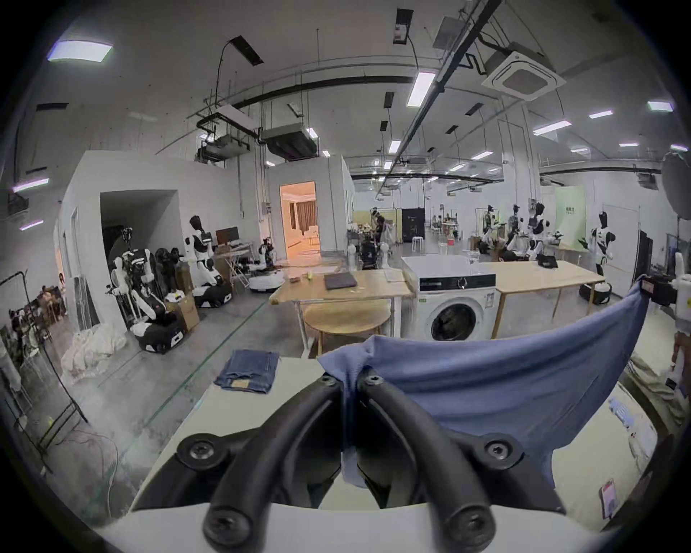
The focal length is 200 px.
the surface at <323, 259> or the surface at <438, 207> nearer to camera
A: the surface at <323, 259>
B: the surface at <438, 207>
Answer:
A: the surface at <323, 259>
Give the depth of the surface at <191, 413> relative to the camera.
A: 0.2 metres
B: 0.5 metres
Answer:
B: 0.5 metres
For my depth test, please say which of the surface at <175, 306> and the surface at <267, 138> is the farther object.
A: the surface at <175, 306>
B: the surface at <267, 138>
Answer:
B: the surface at <267, 138>
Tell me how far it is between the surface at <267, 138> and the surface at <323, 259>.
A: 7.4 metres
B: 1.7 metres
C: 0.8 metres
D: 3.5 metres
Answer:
D: 3.5 metres
